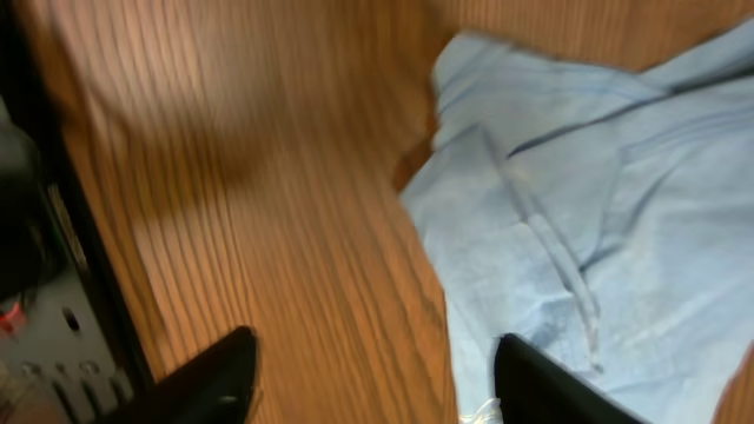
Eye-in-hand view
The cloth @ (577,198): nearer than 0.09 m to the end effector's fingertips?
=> Nope.
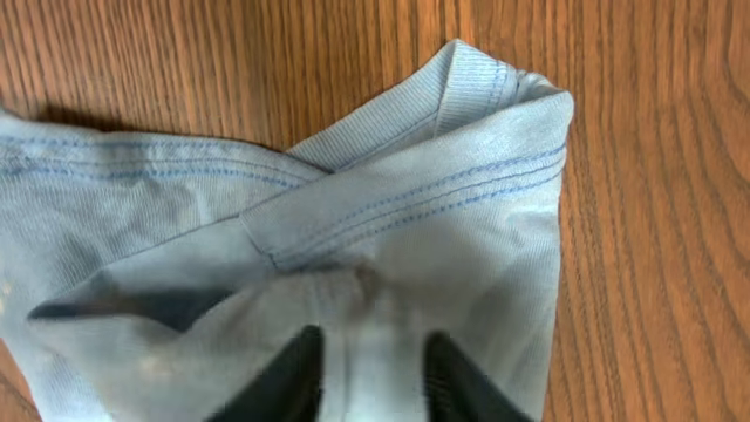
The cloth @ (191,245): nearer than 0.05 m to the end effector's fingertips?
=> Nope.
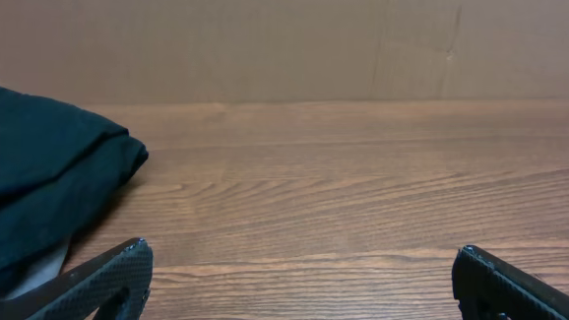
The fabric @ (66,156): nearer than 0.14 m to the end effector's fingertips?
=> Nope.
